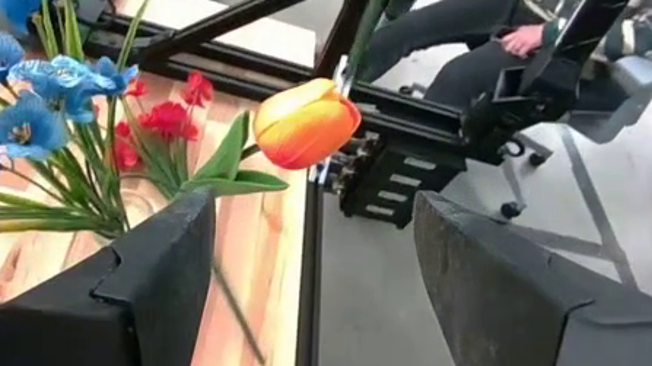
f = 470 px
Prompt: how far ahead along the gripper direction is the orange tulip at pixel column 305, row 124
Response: 8.8 cm

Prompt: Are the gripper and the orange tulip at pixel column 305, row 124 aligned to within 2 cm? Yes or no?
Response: yes

